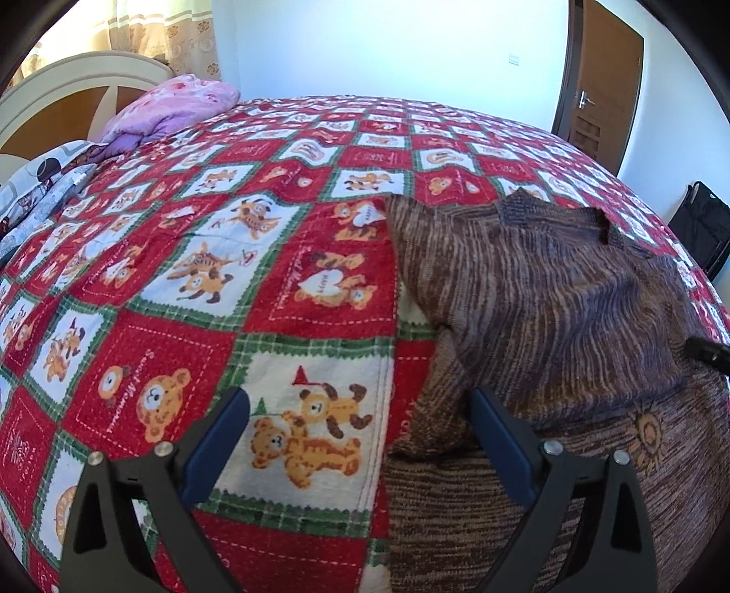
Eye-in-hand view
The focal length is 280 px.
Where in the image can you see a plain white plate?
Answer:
I don't see a plain white plate.
For the spot at pixel (436, 136) and the spot at pixel (524, 428), which is farther from the camera?
Answer:
I'd go with the spot at pixel (436, 136).
What depth would a depth sensor at the camera report for the spot at pixel (258, 328)? Report lengths in inches.
Answer:
Looks like 5.7 inches.
Give the pixel coordinates of a small brown striped knit sweater.
Answer:
(548, 292)
pink pillow visible?
Answer:
yes
